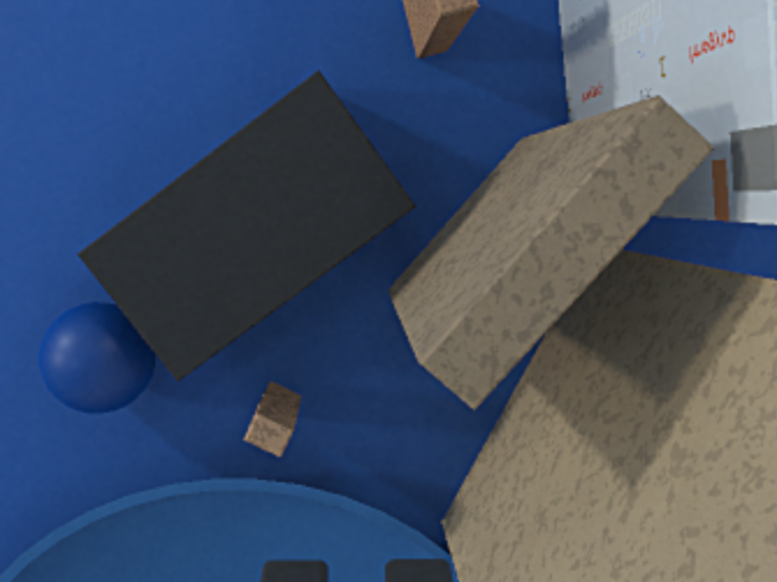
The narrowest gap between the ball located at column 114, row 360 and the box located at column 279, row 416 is 4.2 cm.
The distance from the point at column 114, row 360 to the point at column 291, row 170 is 9.4 cm.
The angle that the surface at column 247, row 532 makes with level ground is 17 degrees.
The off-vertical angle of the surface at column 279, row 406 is 0 degrees.
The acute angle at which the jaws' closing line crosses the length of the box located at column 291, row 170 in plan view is 36 degrees.
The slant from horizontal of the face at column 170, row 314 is 0 degrees.
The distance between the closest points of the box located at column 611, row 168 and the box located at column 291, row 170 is 1.7 cm.
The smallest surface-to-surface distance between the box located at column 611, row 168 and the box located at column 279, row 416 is 5.6 cm.
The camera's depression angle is 82 degrees.
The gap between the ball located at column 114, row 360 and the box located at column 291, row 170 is 0.5 cm.
